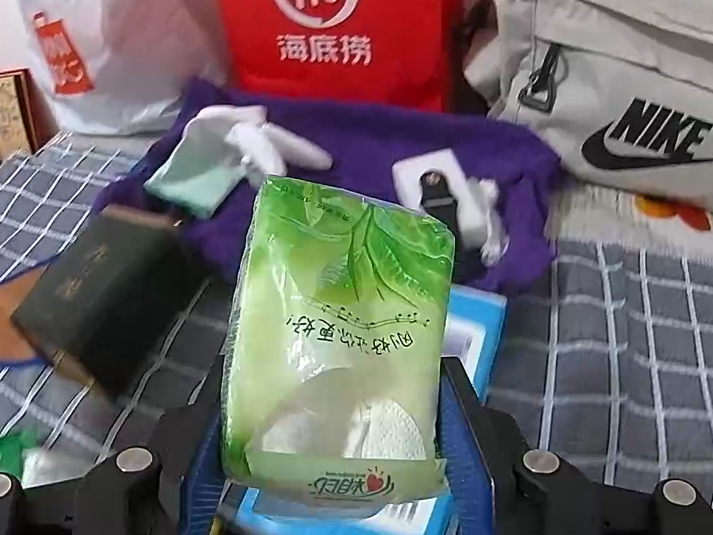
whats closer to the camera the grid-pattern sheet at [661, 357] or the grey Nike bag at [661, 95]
grid-pattern sheet
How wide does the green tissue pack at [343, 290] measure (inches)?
1.9
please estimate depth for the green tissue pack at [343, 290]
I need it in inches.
4.3
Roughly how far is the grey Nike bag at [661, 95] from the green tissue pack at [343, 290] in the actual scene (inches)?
14.5
